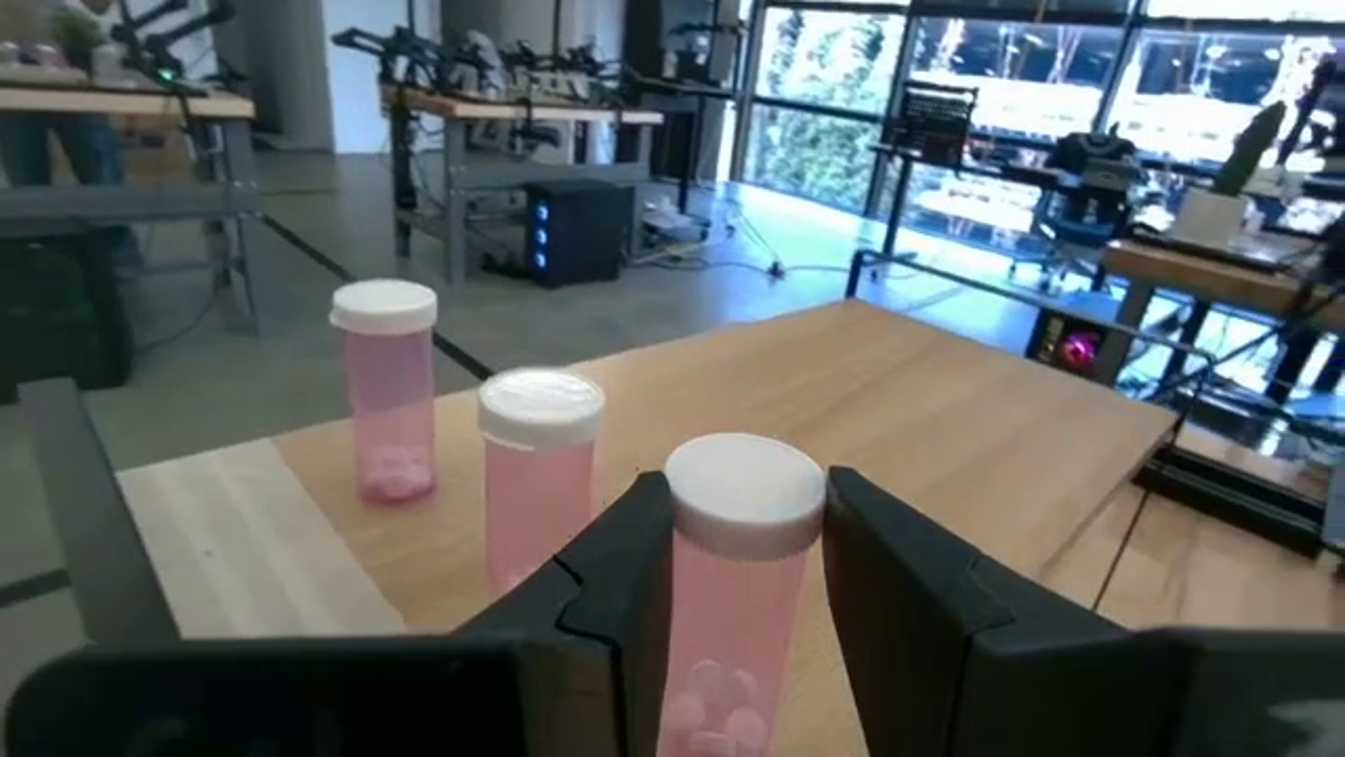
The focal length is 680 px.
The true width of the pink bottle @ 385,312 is 2.2 centimetres.
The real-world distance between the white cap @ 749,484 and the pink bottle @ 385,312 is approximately 11.5 centimetres.
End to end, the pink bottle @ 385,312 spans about 6.4 centimetres.
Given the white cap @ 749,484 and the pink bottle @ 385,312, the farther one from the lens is the pink bottle.
